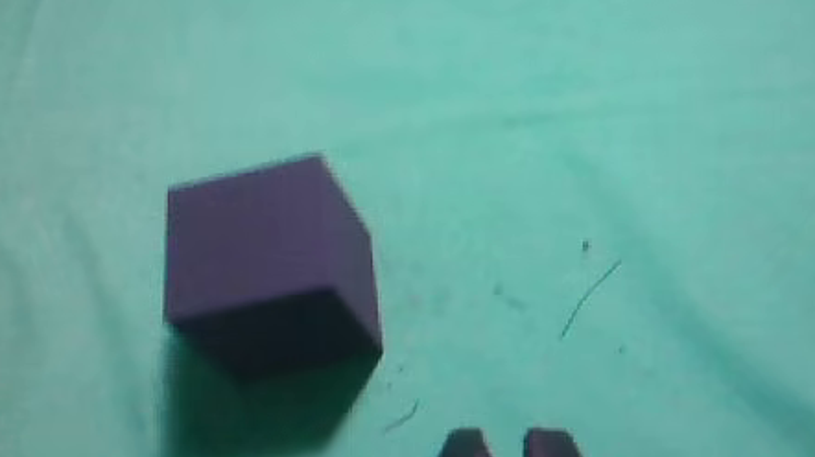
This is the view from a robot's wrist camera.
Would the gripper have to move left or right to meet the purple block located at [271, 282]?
left

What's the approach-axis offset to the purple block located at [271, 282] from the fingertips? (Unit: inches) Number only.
5.8

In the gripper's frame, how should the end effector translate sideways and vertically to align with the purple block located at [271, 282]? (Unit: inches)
2.6 to the left, then 2.2 down

